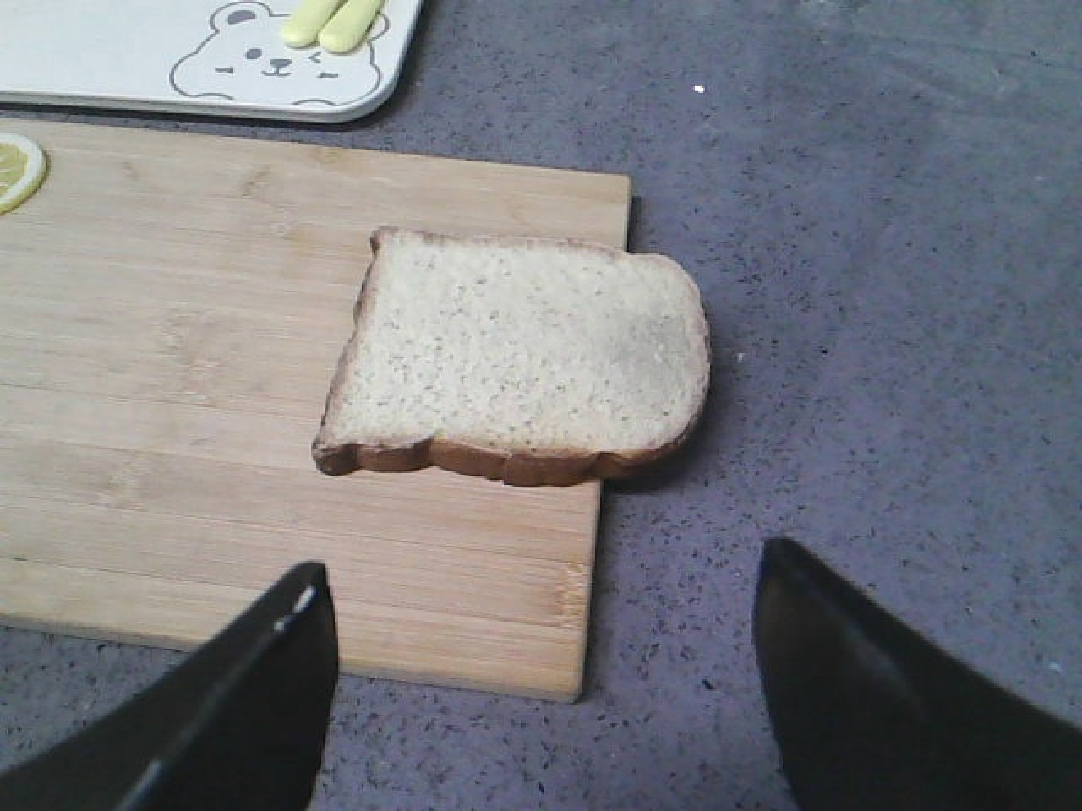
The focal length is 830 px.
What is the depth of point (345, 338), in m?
0.34
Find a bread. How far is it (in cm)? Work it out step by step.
Pixel: (521, 355)
Edge pixels: (343, 350), (709, 376)
Span in the image = sqrt((709 - 343)**2 + (376 - 350)**2) = 367 px
True span ~ 13.7 cm
Distance = focal length * true span / span in the image = 830 * 13.7 / 367 = 31.0 cm
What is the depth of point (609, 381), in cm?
30.5
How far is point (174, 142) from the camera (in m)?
0.41
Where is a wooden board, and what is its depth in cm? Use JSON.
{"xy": [205, 389], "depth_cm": 32.4}
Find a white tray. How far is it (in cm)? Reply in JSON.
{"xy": [137, 51], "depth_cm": 47.3}
